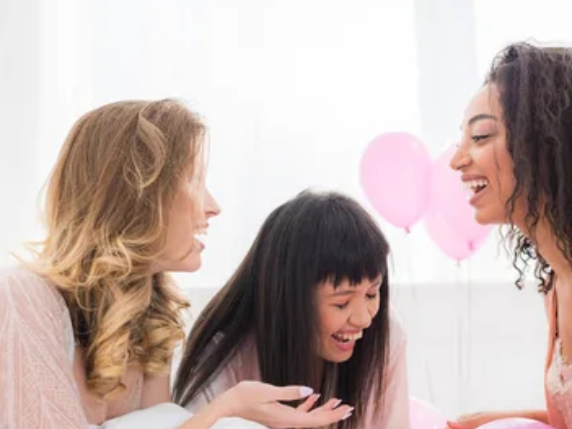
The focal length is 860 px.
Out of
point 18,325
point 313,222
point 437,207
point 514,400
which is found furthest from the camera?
point 514,400

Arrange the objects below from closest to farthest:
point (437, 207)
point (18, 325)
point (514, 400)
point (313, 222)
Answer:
point (18, 325), point (313, 222), point (437, 207), point (514, 400)

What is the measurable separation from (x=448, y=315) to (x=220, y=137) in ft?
3.69

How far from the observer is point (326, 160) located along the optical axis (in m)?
3.38

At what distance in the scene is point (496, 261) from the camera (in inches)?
138

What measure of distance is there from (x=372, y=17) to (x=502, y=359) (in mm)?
1468

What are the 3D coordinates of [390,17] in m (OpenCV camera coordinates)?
(0.43, -0.80, 3.52)

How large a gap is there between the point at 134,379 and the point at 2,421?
0.30m

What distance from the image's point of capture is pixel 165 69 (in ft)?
11.2

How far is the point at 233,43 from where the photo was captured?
3430 millimetres

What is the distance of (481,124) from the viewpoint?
1.37m

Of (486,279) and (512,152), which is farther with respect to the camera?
(486,279)

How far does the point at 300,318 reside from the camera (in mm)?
1536

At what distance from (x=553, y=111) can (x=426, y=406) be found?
4.11 feet

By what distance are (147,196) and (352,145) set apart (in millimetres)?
2041

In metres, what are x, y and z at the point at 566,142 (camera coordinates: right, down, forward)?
(0.41, -0.10, 1.25)

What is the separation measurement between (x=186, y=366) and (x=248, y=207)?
1.68 metres

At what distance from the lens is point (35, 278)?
1341 millimetres

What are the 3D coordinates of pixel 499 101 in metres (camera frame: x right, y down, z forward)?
(0.34, -0.18, 1.35)

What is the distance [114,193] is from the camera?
142 cm

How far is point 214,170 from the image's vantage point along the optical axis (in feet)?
10.9

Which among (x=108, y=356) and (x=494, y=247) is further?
(x=494, y=247)

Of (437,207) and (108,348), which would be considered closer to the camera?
(108,348)
